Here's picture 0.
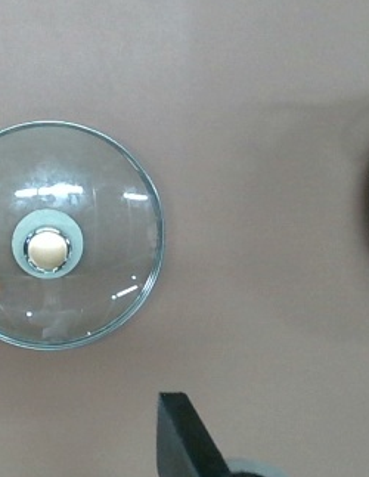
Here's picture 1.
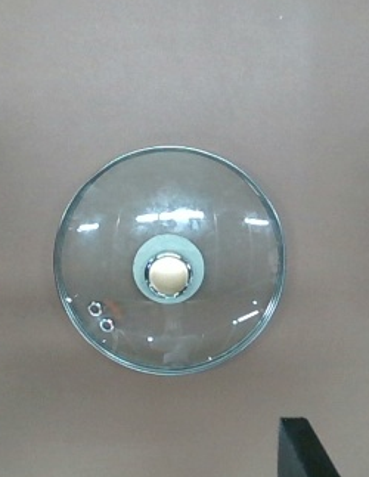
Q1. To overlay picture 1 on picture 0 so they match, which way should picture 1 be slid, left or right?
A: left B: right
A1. A

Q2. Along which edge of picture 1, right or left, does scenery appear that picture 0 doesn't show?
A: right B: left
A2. B

